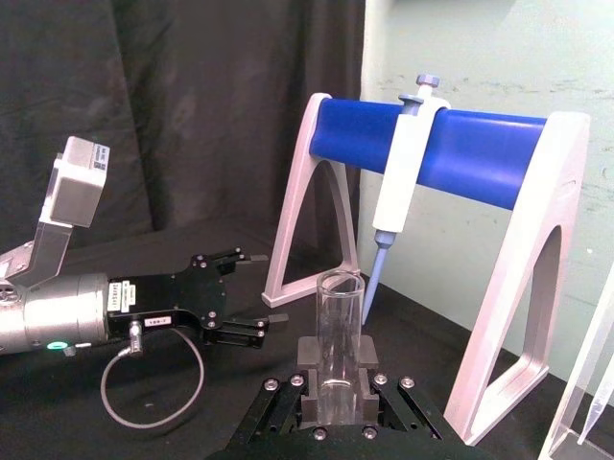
Input: Please tell me the depth of the test tube at 341,327 as seen from the camera. (in centimeters) Just the number.
Output: 14.1
Input: How far do you reckon the test tube at 341,327 is from the spot at pixel 402,363, in centimeters? Just the number.
Output: 32.4
Input: What's the distance to the spot at pixel 470,75 from the camera position, in centimeters? Just the number.
Output: 68.0
Input: Report the depth value at the spot at pixel 93,398. (in centimeters) Just the number.
Output: 36.5
